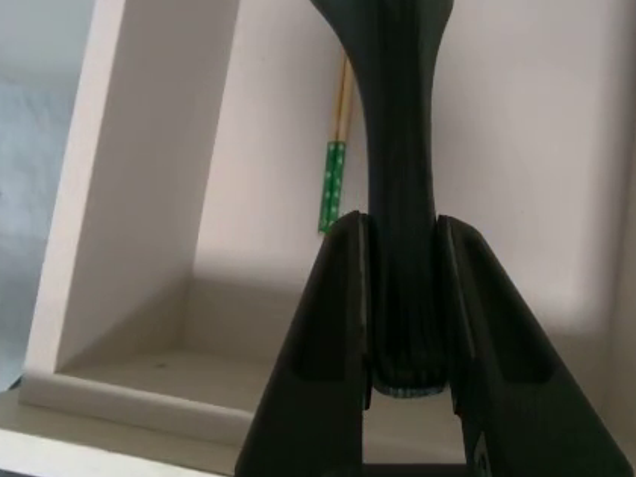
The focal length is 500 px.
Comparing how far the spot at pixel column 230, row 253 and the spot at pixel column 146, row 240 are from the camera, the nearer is the spot at pixel column 146, row 240.
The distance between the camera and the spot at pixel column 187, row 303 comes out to 41 centimeters.
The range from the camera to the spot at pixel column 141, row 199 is 33 centimeters.
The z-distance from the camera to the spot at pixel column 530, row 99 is 39 centimeters.
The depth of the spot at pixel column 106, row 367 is 31 centimeters.
